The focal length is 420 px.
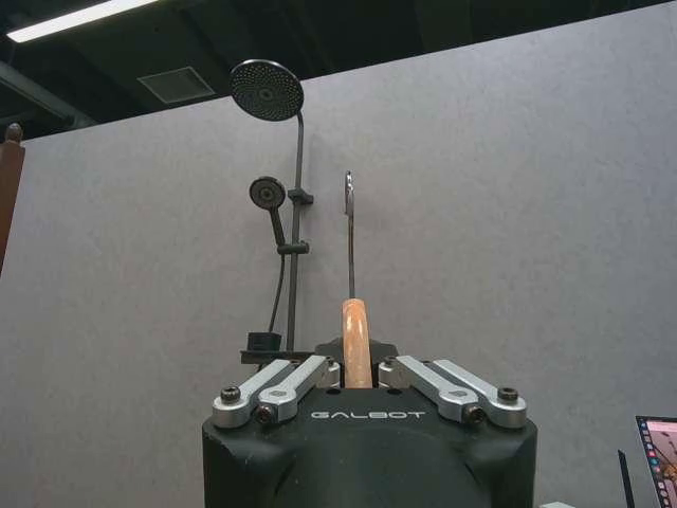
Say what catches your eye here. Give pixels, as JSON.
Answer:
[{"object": "metal hook", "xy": [351, 235]}]

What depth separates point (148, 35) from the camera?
142.49 inches

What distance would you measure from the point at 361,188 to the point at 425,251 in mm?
314

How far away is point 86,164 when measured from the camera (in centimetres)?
198.5

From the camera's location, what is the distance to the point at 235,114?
1.743 meters

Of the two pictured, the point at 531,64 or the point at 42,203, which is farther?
the point at 42,203

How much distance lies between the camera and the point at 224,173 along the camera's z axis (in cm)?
168.8

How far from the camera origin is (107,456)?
1549mm

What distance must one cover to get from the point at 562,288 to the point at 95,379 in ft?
5.674

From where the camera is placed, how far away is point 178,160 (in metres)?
1.790

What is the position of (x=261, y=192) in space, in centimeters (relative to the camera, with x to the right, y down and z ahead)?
(-23.3, -20.9, 135.1)

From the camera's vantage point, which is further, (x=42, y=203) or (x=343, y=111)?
(x=42, y=203)

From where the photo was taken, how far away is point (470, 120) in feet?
4.569

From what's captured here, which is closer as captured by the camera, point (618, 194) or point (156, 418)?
point (618, 194)

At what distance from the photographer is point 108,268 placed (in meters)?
1.780

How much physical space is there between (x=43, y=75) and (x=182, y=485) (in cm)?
417.5

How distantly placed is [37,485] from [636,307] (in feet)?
7.189

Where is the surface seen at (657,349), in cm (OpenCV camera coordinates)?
(84.5, 24.4, 107.1)
